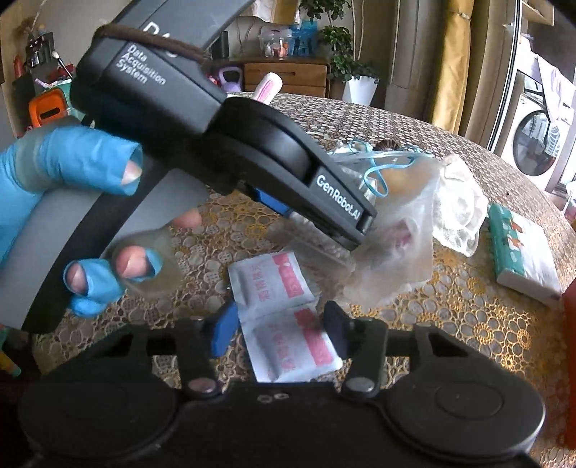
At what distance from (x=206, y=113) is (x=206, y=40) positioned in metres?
0.03

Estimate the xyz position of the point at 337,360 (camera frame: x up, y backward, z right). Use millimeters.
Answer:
(-63, -135, 30)

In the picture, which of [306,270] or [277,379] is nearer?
[277,379]

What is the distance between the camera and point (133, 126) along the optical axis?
8.7 centimetres

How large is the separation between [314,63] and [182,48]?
1628 millimetres

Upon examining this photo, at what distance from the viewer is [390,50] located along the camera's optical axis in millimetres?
1256

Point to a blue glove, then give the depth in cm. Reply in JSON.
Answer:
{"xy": [72, 158], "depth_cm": 7.3}

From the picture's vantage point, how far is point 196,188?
0.12 m

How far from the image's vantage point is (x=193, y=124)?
0.275 feet

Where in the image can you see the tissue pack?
(521,252)

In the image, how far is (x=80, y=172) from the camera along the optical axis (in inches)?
3.03

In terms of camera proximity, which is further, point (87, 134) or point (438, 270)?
point (438, 270)

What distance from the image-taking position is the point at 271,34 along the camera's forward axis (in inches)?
53.71

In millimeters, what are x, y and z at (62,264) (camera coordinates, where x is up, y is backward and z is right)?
(-8, -90, -100)

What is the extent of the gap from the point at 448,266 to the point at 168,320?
220 mm

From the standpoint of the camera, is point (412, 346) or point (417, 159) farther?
point (417, 159)

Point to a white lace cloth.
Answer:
(457, 212)

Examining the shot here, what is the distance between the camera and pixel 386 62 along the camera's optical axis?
132.8 cm

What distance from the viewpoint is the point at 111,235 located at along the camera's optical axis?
10.4cm
